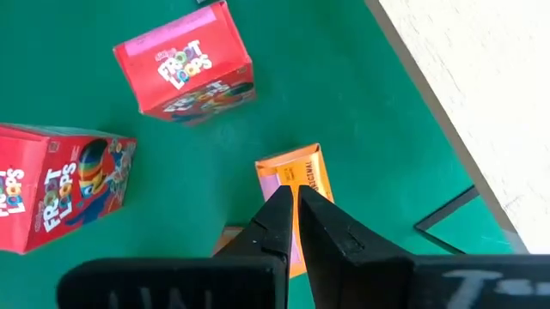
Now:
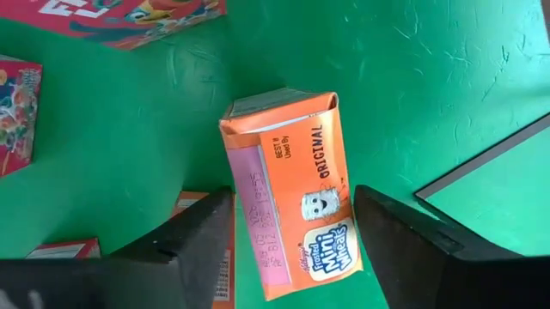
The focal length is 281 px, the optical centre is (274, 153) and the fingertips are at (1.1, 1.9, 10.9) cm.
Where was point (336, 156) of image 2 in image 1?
[322, 179]
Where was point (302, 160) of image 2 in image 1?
[301, 181]
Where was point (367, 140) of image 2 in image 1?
[367, 183]
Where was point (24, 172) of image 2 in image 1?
[117, 212]
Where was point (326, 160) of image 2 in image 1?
[315, 181]
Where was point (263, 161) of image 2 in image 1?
[279, 183]
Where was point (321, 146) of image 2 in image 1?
[312, 172]
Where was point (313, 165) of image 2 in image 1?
[308, 183]
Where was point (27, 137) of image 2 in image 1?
[123, 187]
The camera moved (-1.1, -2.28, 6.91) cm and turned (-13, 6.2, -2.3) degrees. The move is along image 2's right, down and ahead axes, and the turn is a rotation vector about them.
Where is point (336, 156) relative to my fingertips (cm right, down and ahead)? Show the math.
Same point in image 1: (322, 179)
Lens distortion: small
With the camera's turn undone = (322, 179) rotated by (13, -6.2, 2.3) degrees = (291, 116)
Parallax in x = 291 - 336 = -45 px
Pixels from centre = 291 - 274 = 17 px
Depth = (focal length · move right - pixels from centre · move ahead) / parallax = (281 · (-1.1) - 17 · 6.91) / (-45) = (-309.1 - 117.47) / (-45) = -426.57 / (-45) = 9.5 cm
Right of the camera = (x - centre x) · depth / focal length = (336 - 274) · 9.5 / 281 = 2.1 cm
Down from the camera = (y - centre y) · depth / focal length = (156 - 153) · 9.5 / 281 = 0.1 cm
From the fingertips = (right, down, depth) - fingertips = (2.1, 0.1, 9.5) - (1.1, 1.9, 10.9) = (1.0, -1.8, -1.4) cm
Between the fingers? no
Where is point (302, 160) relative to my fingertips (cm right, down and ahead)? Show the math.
Same point in image 1: (301, 181)
Lens distortion: small
With the camera's turn undone = (301, 181) rotated by (13, -6.2, 2.3) degrees = (271, 117)
Parallax in y = 117 - 160 = -43 px
Pixels from centre = 117 - 153 = -36 px
Depth = (focal length · move down - pixels from centre · move ahead) / parallax = (281 · (-2.28) - (-36) · 6.91) / (-43) = (-640.68 - (-248.76)) / (-43) = -391.92 / (-43) = 9.1 cm
Right of the camera = (x - centre x) · depth / focal length = (302 - 274) · 9.1 / 281 = 0.9 cm
Down from the camera = (y - centre y) · depth / focal length = (160 - 153) · 9.1 / 281 = 0.2 cm
From the fingertips = (right, down, depth) - fingertips = (0.9, 0.2, 9.1) - (1.1, 1.9, 10.9) = (-0.2, -1.7, -1.8) cm
Between the fingers? no
